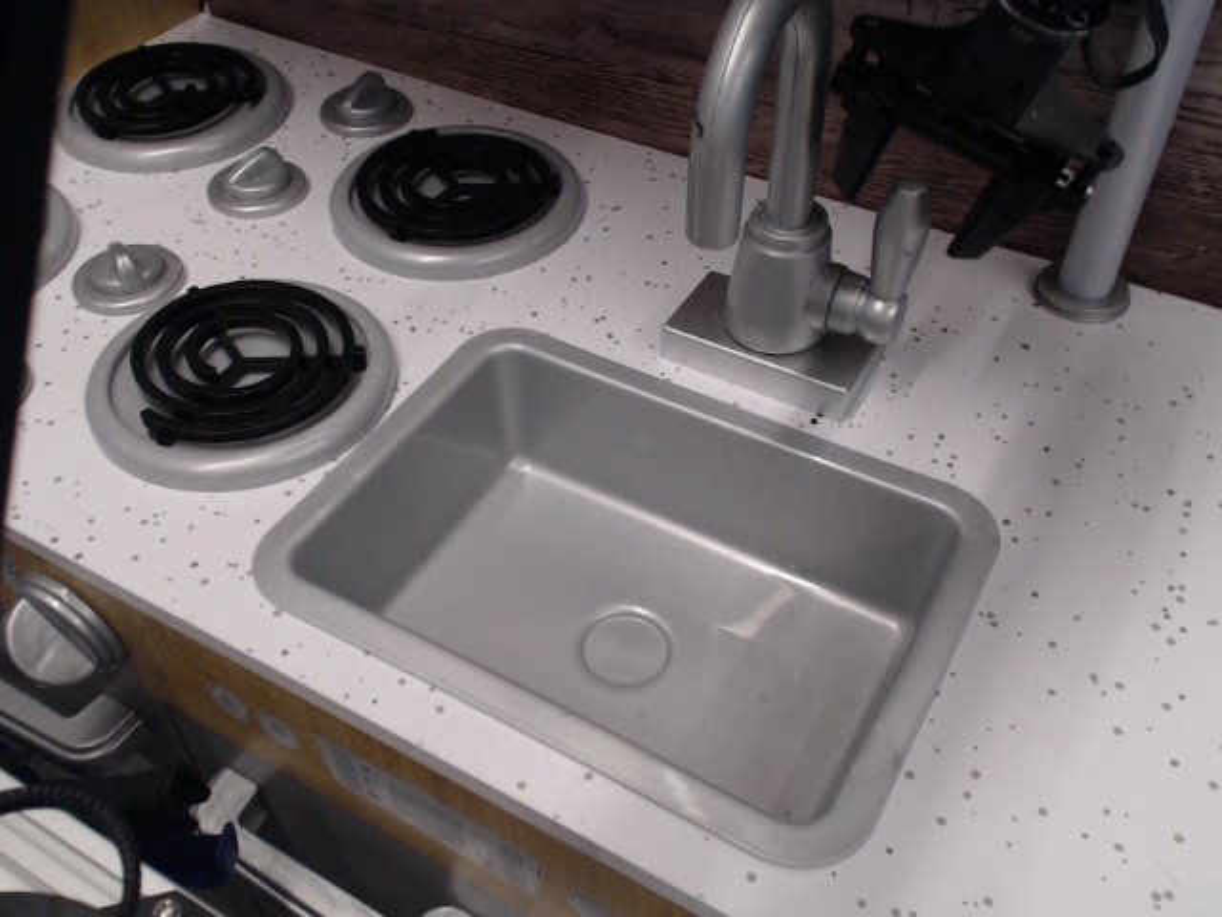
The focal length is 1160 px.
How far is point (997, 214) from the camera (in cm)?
42.4
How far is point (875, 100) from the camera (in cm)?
41.1
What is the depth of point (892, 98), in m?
0.42
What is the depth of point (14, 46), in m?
0.12
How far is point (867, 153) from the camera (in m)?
0.43
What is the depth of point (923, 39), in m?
0.41
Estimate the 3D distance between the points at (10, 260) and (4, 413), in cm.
1.9
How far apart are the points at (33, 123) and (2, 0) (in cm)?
1.3
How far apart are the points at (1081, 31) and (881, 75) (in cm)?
7.4
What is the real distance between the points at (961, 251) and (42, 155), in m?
0.38
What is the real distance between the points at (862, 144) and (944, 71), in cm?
3.9
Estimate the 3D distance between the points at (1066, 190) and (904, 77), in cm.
7.1
